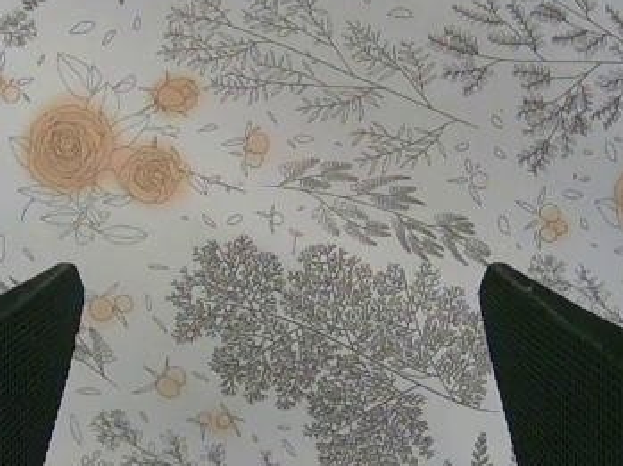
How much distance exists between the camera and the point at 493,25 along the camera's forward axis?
13.13 inches

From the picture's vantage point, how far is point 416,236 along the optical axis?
33.4 cm

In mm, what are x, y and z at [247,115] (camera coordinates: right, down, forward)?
(-31, -56, 329)

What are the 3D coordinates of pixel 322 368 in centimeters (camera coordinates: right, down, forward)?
(0.5, 6.3, 33.3)

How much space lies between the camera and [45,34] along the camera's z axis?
0.32 meters

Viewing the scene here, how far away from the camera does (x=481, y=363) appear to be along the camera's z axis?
337mm

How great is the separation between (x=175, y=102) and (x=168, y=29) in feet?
0.12

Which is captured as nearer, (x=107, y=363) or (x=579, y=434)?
(x=579, y=434)

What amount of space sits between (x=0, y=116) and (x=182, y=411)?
6.43 inches

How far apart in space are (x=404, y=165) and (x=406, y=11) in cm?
7.4

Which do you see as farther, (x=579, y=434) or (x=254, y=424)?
(x=254, y=424)

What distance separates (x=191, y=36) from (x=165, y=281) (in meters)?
0.12

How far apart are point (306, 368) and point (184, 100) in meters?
0.14

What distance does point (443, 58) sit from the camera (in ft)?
1.09

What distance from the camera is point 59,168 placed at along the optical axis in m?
0.33

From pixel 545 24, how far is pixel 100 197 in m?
0.23

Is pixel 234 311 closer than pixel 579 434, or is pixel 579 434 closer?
pixel 579 434

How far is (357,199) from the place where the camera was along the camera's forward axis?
13.08 inches

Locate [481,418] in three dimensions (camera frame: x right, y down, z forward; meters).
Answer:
(0.079, 0.087, 0.337)

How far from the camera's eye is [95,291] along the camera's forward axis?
32.8cm

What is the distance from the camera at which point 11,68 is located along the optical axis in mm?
323
